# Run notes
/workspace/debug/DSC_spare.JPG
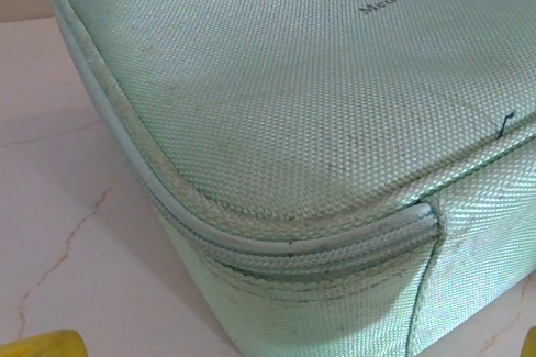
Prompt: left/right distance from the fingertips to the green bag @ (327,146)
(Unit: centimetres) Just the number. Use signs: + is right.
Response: 0.6

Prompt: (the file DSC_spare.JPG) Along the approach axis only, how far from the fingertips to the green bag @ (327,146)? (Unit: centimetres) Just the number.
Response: 3.3

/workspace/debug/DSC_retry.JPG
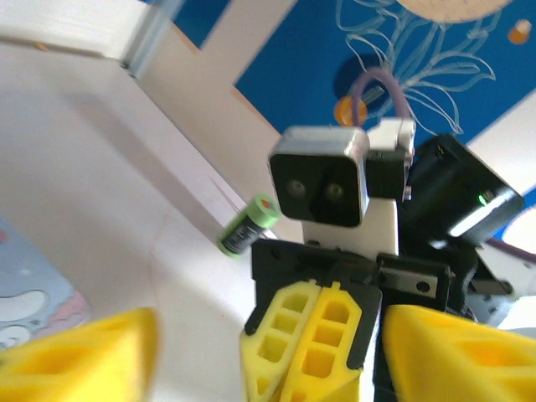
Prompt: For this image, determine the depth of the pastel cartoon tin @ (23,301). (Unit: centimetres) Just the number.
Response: 23.9

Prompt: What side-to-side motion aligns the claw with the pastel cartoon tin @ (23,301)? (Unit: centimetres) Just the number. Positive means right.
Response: -18.2

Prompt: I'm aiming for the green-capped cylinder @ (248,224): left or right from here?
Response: left

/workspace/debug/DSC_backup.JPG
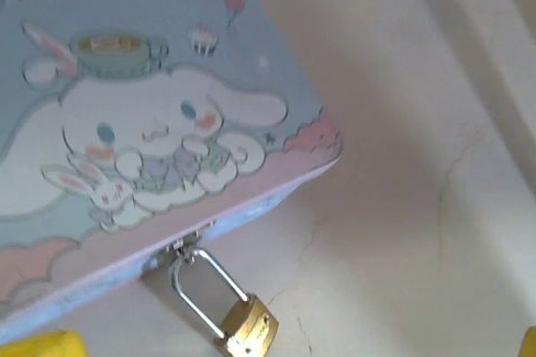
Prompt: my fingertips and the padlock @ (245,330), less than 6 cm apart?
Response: No.

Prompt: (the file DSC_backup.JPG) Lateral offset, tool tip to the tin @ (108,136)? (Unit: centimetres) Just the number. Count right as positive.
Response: -7.2

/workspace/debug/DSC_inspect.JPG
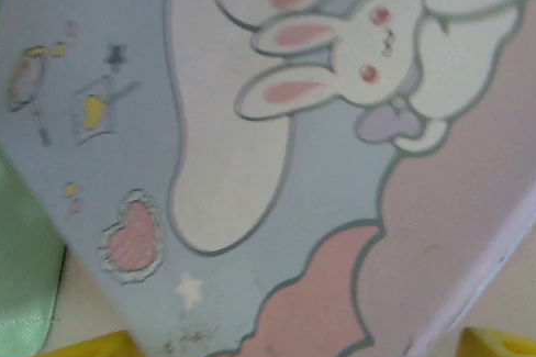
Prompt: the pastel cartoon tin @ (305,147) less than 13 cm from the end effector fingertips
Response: Yes.

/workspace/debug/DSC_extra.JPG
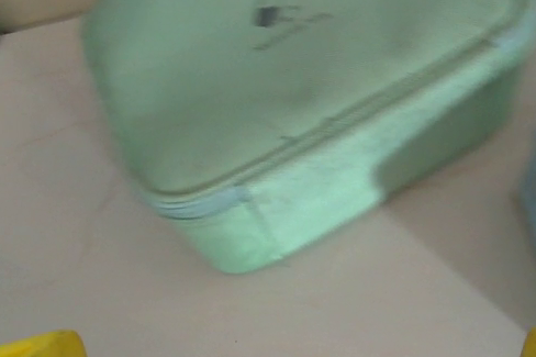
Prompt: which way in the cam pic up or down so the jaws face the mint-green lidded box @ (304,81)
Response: up

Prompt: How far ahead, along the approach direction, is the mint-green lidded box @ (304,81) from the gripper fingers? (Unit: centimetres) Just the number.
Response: 17.4

